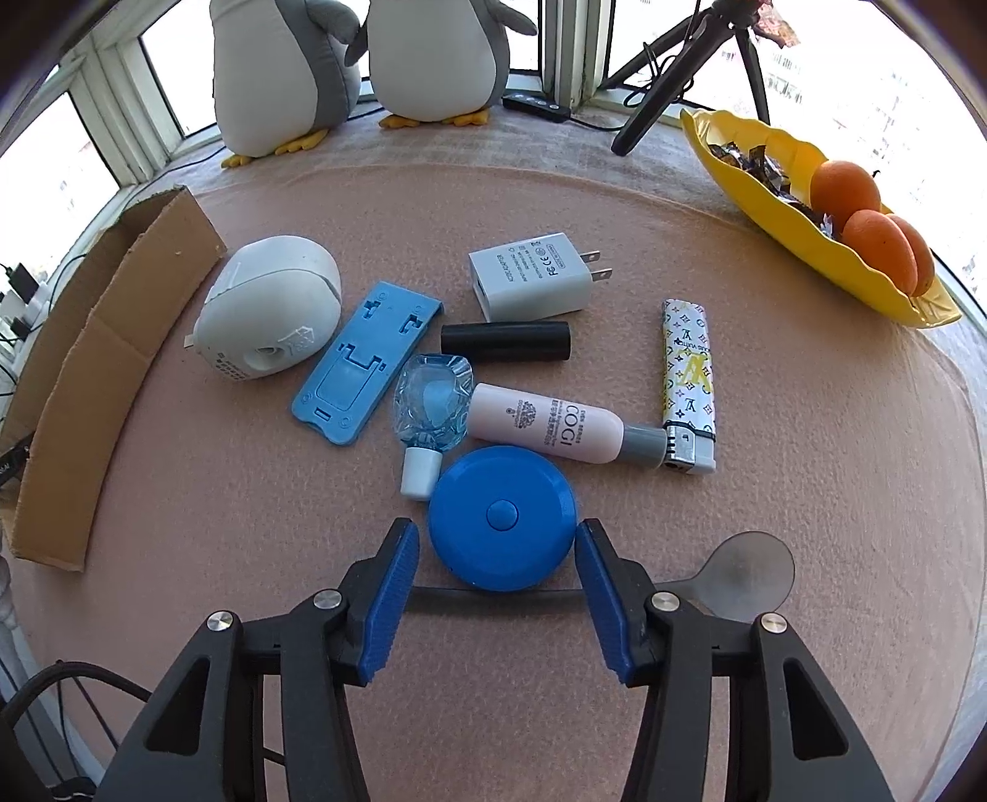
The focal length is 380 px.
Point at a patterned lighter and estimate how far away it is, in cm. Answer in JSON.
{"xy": [688, 383], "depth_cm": 14.0}
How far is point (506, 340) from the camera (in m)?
0.147
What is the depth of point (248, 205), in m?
0.230
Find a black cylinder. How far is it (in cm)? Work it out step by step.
Pixel: (506, 343)
Opposite edges: (441, 345), (571, 340)
Size in the image = √((571 - 441)² + (345 - 340)²) = 130 px
True size ≈ 5.1 cm
Distance = focal length × true size / size in the image = 380 × 5.1 / 130 = 14.9 cm
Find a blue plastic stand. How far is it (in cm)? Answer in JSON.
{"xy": [366, 361], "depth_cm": 15.4}
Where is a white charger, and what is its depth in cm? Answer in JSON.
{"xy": [533, 277], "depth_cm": 14.8}
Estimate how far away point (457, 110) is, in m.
0.243
